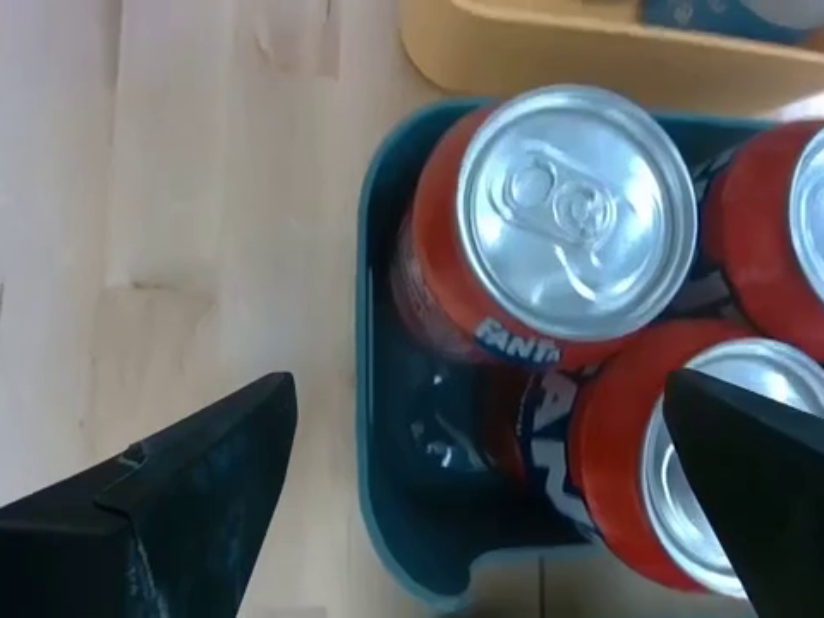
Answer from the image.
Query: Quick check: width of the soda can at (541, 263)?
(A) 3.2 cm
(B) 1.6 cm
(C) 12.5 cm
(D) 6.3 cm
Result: (D)
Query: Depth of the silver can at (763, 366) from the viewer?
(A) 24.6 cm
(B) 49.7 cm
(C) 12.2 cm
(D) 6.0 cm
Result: (C)
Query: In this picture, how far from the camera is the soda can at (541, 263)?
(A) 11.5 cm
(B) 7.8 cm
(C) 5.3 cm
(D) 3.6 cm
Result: (A)
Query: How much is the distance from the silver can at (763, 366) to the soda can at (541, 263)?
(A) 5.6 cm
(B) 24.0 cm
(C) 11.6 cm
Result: (A)
